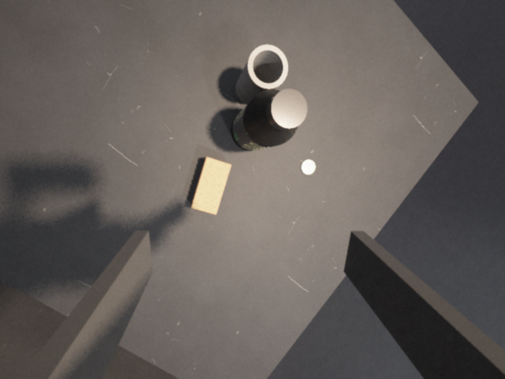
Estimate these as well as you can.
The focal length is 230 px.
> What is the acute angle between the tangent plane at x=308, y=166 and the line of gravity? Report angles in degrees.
90
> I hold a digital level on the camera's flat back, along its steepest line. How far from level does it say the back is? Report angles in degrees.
16
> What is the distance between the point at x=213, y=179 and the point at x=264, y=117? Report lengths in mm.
108
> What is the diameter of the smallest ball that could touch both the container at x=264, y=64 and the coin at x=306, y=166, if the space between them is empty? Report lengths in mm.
100
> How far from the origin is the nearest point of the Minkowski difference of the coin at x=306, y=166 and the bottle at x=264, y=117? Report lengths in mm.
59
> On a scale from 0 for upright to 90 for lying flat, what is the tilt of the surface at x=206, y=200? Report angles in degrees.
90
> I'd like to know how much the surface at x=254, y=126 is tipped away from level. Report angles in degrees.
62
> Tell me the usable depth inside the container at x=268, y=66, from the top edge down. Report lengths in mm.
63
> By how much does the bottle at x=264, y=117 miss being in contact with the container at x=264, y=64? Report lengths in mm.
5
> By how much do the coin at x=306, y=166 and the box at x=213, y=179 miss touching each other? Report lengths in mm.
102
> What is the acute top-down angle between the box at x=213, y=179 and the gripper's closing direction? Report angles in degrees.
73
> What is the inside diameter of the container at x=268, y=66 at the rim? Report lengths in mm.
32
